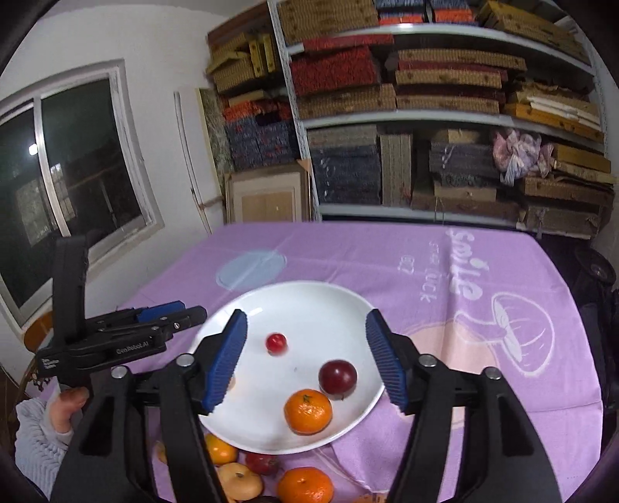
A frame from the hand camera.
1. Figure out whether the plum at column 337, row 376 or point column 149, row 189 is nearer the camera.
the plum at column 337, row 376
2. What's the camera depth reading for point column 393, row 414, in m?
approximately 0.19 meters
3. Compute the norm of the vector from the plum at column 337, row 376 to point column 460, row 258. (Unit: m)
approximately 0.35 meters
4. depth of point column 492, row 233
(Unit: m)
approximately 0.44 meters
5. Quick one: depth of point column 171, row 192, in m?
approximately 1.29 meters
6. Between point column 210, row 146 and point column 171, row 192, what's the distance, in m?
approximately 0.43 meters
